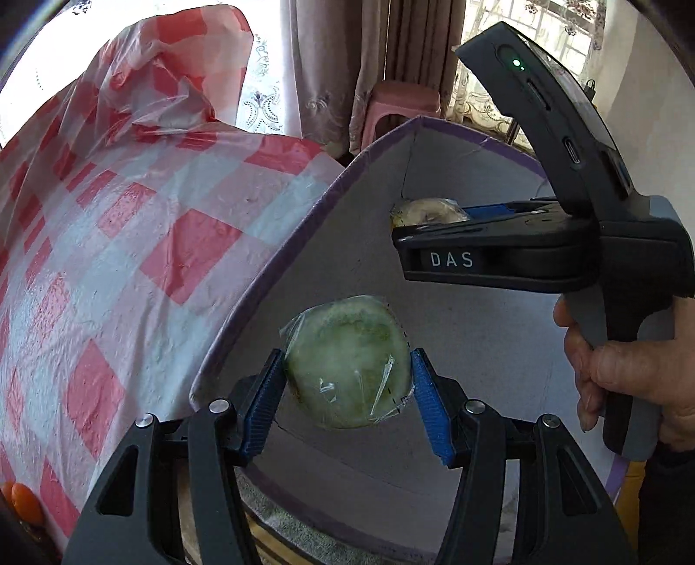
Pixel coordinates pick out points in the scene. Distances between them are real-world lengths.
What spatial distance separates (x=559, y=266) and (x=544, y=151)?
3.9 cm

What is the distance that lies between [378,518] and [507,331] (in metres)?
0.211

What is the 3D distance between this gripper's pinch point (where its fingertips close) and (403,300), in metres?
0.133

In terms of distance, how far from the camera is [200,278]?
129mm

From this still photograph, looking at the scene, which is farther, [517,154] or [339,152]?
[339,152]

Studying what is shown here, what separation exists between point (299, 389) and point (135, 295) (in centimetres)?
11.5

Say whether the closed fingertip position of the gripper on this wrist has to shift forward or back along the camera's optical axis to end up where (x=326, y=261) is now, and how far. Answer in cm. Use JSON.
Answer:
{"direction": "forward", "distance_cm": 6.1}

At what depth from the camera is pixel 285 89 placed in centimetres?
79.1

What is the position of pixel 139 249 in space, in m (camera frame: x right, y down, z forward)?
(-0.142, -0.027, 0.140)

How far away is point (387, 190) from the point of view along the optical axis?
0.254 m

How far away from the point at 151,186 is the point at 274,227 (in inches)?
5.58

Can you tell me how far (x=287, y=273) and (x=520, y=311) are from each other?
0.801 ft

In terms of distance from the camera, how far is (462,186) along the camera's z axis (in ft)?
0.898

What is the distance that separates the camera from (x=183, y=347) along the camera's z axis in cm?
11.0

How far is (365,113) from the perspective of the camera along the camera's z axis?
89.4 cm

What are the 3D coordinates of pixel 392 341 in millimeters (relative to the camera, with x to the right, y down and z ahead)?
(19, 22, 112)

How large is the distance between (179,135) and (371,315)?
0.280m

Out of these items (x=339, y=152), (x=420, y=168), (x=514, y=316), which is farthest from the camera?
(x=339, y=152)

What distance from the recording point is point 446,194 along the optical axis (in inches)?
11.50

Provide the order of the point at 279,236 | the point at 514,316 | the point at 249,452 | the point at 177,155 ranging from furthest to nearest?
the point at 514,316, the point at 177,155, the point at 279,236, the point at 249,452

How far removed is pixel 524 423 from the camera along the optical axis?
0.213ft

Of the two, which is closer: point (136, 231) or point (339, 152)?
point (136, 231)

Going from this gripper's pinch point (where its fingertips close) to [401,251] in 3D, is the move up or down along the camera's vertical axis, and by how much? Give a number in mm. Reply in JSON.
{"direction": "up", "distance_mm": 52}

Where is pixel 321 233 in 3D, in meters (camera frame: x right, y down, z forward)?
(-0.017, -0.034, 0.163)

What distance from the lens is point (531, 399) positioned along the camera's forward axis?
0.653 feet

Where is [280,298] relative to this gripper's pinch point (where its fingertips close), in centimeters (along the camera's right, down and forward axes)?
(-3.8, -2.9, 1.8)
